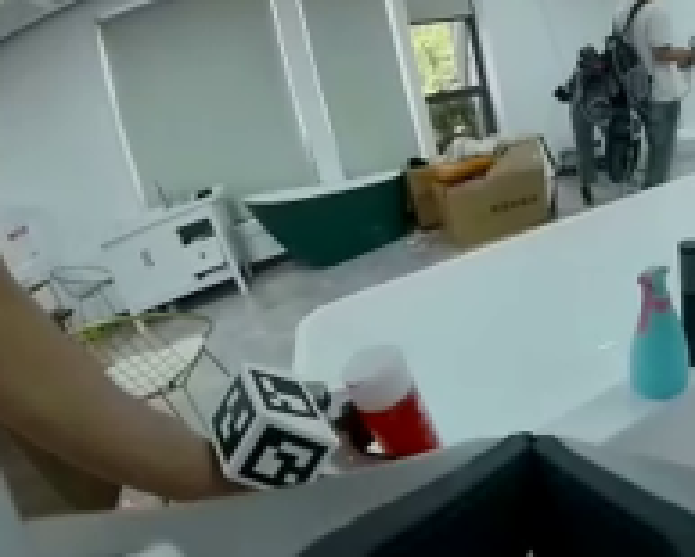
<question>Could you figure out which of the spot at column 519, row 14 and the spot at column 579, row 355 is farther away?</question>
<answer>The spot at column 519, row 14</answer>
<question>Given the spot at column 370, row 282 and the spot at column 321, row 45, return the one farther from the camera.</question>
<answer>The spot at column 321, row 45</answer>
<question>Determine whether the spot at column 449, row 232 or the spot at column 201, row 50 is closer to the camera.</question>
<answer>The spot at column 449, row 232</answer>
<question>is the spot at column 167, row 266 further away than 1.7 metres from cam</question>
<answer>Yes</answer>
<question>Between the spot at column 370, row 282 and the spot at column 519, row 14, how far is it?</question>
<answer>About 2.84 metres</answer>
